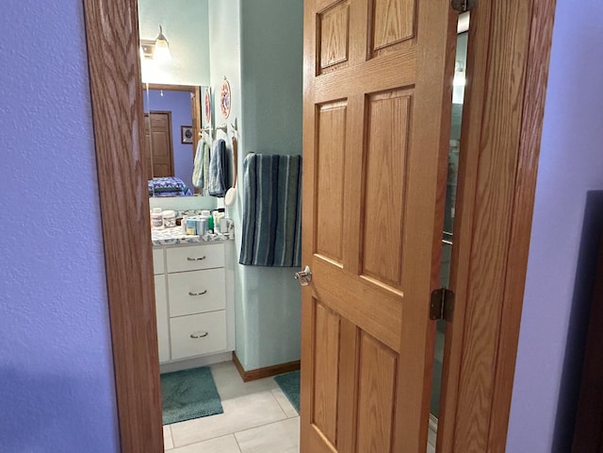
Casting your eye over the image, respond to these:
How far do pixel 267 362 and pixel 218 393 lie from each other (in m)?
0.35

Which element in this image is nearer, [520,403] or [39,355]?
[39,355]

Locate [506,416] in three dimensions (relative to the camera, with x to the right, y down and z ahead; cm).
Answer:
(54, 50, 111)

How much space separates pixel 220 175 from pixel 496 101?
1983mm

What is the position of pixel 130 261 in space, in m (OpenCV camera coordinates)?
(-0.29, 0.06, 0.72)

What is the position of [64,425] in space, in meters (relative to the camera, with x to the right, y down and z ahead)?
(-0.41, 0.34, 0.73)

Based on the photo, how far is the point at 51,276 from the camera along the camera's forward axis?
2.23 feet

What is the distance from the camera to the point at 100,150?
2.19ft

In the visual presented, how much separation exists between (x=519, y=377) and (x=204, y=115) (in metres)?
2.53

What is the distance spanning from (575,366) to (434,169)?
28.7 inches

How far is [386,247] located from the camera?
4.24ft

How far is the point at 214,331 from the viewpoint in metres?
2.70

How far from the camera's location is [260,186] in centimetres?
238

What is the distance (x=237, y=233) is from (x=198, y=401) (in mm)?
980

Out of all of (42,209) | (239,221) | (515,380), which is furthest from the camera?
(239,221)

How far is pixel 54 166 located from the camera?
0.65m

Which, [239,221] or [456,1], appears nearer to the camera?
[456,1]

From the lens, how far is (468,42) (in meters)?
1.03

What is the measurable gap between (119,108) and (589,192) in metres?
1.15

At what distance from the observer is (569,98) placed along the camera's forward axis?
3.36 feet

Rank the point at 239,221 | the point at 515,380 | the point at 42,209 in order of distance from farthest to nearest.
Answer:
the point at 239,221 > the point at 515,380 > the point at 42,209

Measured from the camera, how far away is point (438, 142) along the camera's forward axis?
1.06 meters

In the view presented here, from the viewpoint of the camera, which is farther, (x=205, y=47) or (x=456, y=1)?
(x=205, y=47)
